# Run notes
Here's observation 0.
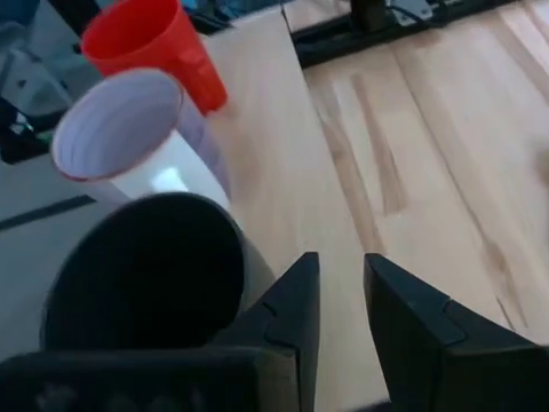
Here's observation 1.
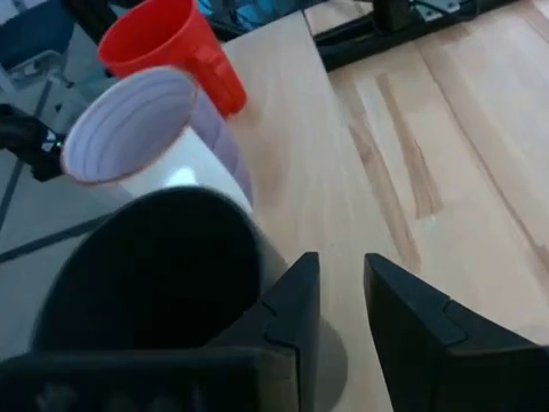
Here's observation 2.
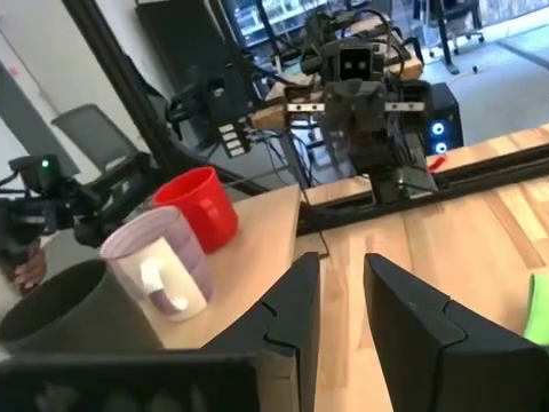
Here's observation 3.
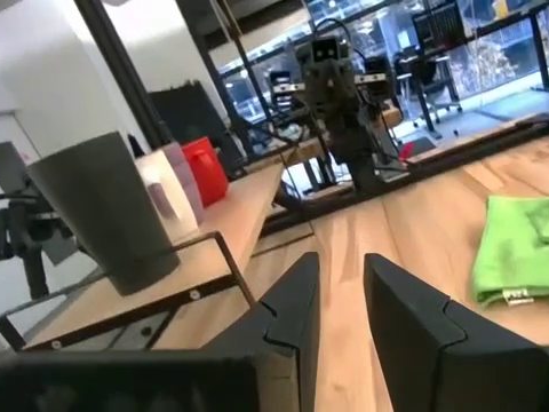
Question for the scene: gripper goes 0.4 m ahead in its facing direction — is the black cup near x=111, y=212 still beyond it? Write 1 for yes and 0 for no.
0
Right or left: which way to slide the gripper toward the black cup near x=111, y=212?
left
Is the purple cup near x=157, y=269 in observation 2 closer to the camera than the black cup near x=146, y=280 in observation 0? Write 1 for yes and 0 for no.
0
